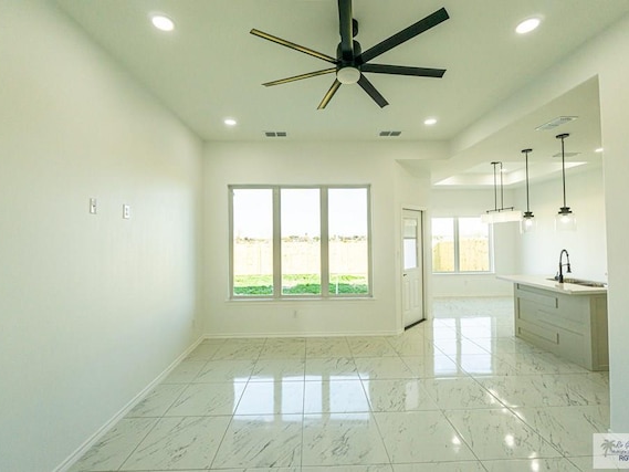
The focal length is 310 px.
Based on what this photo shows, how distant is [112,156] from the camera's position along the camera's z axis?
8.46 ft

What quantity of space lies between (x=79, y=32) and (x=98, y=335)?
2.23 metres

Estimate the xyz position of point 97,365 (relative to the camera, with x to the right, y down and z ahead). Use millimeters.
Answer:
(-1645, 987, 2369)

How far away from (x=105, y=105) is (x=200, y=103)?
1.10m

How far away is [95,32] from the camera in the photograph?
7.57ft

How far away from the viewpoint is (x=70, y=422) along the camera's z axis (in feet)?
6.89

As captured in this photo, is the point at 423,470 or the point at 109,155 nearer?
the point at 423,470

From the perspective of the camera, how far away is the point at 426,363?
365cm

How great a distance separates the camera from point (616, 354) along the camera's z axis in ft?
7.03

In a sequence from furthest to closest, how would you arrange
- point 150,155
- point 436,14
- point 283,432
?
1. point 150,155
2. point 283,432
3. point 436,14

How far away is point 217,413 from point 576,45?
422cm

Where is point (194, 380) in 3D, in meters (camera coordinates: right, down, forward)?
(-1.28, 1.55, 3.30)

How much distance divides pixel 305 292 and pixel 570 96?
12.8 ft

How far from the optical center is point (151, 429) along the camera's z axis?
8.11 feet

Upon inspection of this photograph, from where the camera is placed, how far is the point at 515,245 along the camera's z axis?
779 cm

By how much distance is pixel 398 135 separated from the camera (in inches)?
177

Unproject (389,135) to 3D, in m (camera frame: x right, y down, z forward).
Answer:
(1.12, -1.48, 4.49)

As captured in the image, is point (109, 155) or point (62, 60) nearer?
point (62, 60)

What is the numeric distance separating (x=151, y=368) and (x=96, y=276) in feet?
4.25

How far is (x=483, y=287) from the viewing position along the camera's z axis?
7745mm

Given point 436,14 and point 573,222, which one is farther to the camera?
point 573,222

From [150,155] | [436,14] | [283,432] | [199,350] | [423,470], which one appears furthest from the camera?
[199,350]

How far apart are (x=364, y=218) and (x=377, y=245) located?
0.49 meters
